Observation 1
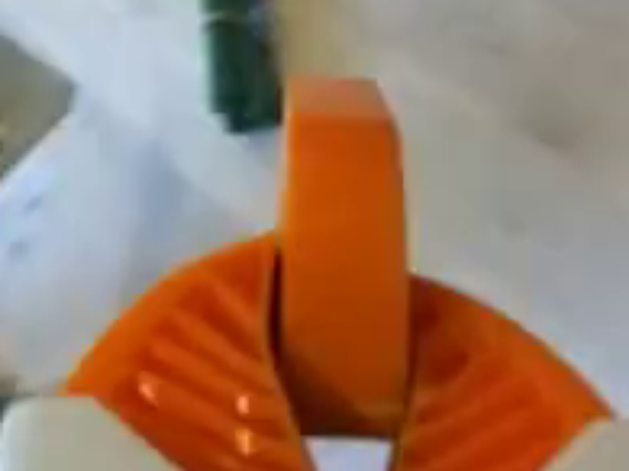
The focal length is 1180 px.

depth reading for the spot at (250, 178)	18.8 in
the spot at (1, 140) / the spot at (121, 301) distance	7.3 in
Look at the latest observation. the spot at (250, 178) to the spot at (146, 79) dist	3.7 in
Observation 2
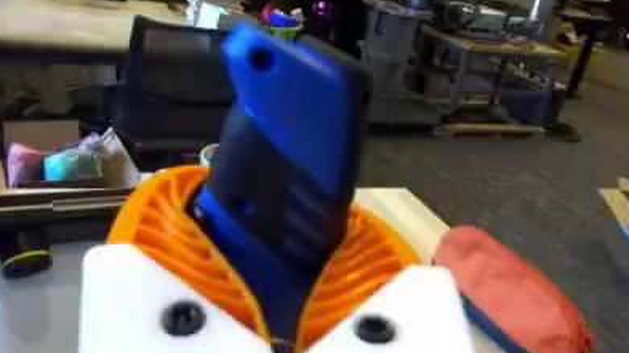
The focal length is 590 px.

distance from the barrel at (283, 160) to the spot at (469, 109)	193.9 in
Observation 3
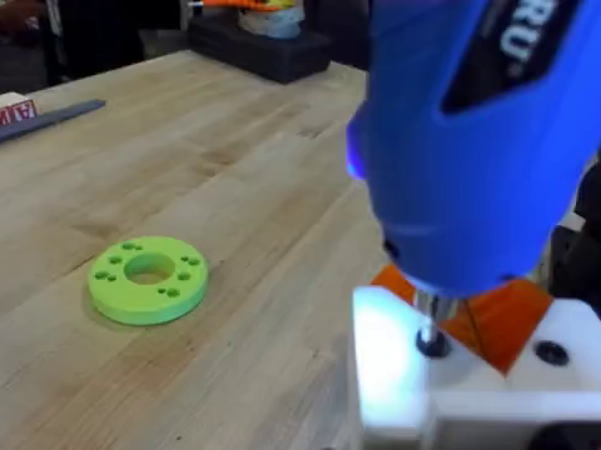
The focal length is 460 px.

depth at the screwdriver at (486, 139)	2.9 in
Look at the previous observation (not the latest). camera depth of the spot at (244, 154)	6.7 in
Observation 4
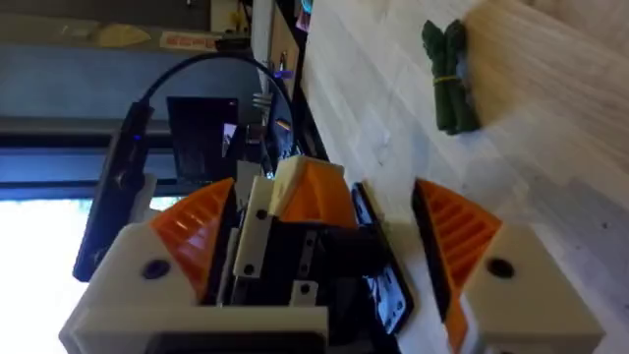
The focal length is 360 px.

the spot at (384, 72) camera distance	17.8 in
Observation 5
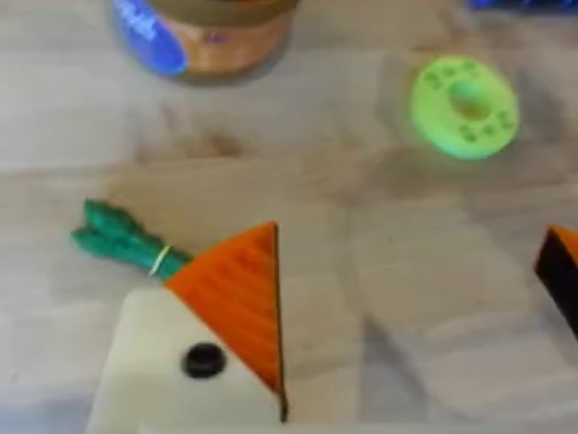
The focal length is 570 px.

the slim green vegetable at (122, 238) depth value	13.5 in
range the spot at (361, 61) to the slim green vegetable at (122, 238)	9.6 in
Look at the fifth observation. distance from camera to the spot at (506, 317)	15.9 in
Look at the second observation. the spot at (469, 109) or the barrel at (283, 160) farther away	the spot at (469, 109)
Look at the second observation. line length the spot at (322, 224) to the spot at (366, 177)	131.1 in
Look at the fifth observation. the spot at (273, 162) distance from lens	16.0 in
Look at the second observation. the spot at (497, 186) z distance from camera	148.4 in
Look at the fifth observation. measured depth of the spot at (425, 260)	15.9 in
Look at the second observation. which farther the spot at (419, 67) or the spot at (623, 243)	the spot at (419, 67)
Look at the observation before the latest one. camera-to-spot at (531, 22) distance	9.5 in
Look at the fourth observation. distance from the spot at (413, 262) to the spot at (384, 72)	9.1 in
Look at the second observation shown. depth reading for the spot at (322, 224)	6.8 in
